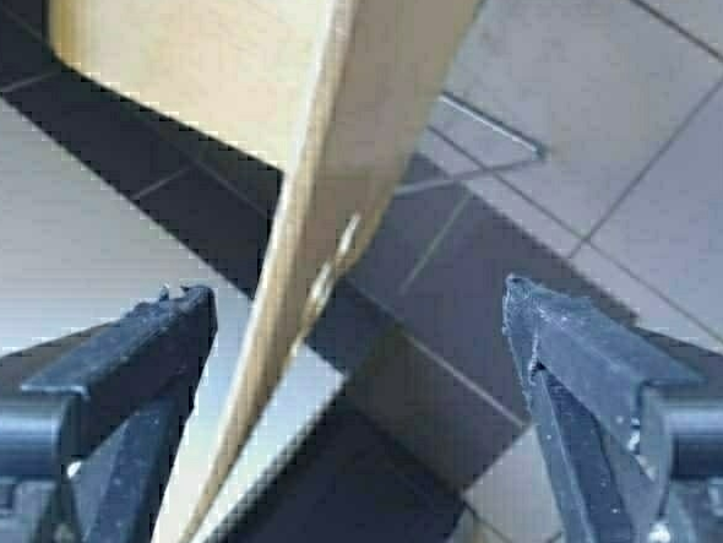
(1) Roughly how much farther back than the spot at [280, 430] is the spot at [364, 307]? Measure in mm.
Solution: The difference in camera distance, the spot at [364, 307] minus the spot at [280, 430], is 212 millimeters.
(2) Guess how far the spot at [408, 267] is from the lens. Measure in mm.
Solution: Seen from the camera, the spot at [408, 267] lies at a depth of 1152 millimeters.
(3) Report the depth value at the spot at [178, 264]. Measure in mm.
Solution: The depth of the spot at [178, 264] is 1119 millimeters.
(4) Determine whether the spot at [337, 360] is located at a distance greater than 500 millimeters from the camera.
Solution: Yes
(5) Determine the distance from the spot at [364, 307] to the spot at [408, 267]. Measure in mm.
Solution: As the crow flies, the spot at [364, 307] to the spot at [408, 267] is 116 millimeters.
